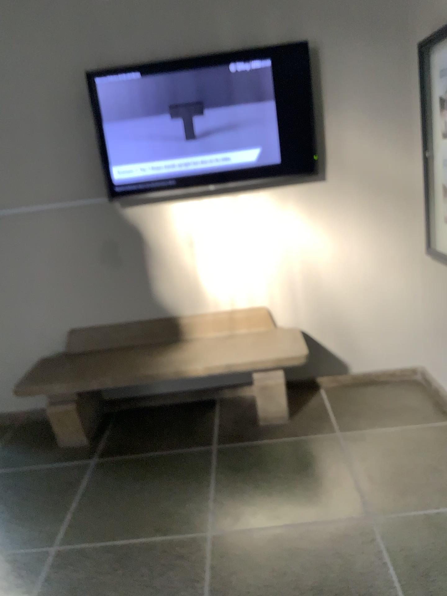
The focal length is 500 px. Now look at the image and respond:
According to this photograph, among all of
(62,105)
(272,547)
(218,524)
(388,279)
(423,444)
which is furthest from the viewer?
(388,279)

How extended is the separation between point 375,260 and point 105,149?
71.0 inches

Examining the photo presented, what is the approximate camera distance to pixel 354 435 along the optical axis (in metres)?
2.74

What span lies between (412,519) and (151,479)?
1.27 meters

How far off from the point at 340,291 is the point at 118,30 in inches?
80.4

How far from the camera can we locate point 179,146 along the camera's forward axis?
9.67 feet

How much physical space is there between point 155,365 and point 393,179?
5.94 ft

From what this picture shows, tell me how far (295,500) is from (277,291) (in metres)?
1.36

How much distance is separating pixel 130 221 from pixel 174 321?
27.6 inches

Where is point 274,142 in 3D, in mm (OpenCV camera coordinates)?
(294, -899, 2928)

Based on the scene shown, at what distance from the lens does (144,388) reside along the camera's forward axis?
2838 mm

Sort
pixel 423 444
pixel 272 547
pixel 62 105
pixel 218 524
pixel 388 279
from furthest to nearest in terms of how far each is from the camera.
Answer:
pixel 388 279 > pixel 62 105 > pixel 423 444 > pixel 218 524 > pixel 272 547

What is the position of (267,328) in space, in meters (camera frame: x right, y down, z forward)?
(0.28, 0.21, 3.26)

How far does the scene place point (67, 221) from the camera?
3162 millimetres

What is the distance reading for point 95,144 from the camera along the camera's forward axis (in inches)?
119

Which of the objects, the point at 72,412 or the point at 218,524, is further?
the point at 72,412

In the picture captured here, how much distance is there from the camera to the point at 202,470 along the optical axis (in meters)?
2.61

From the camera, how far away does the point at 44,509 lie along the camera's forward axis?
8.09 feet

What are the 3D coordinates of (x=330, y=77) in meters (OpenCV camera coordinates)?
(0.62, -1.28, 2.92)

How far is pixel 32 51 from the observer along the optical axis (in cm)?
290

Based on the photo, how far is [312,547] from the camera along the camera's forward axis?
201 centimetres

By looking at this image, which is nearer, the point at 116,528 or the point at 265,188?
the point at 116,528

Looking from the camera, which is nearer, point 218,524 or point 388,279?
point 218,524
